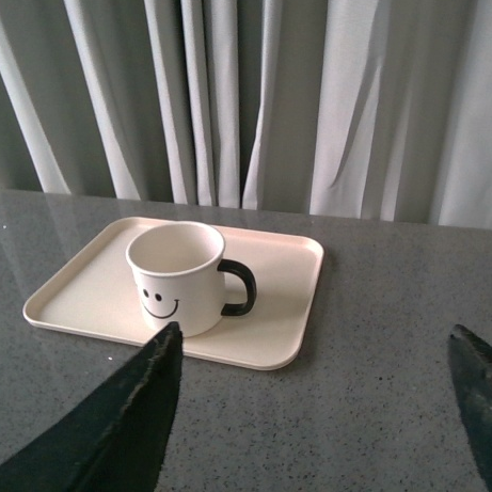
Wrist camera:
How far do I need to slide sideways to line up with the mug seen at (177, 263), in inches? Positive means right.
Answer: -4.8
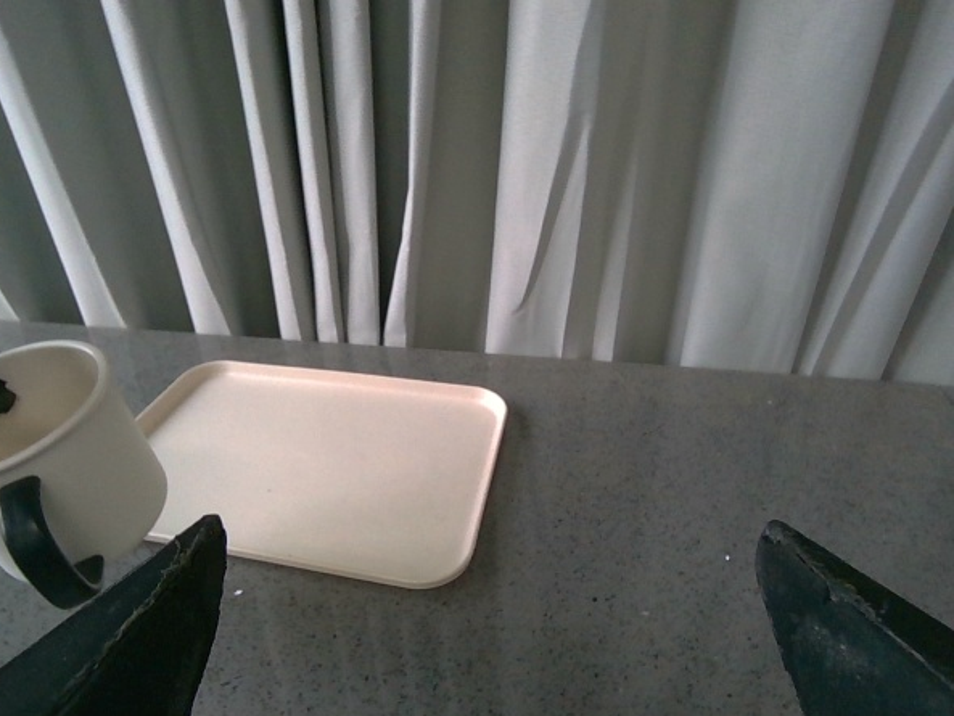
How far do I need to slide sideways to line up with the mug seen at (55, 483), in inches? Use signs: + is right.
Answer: -6.4
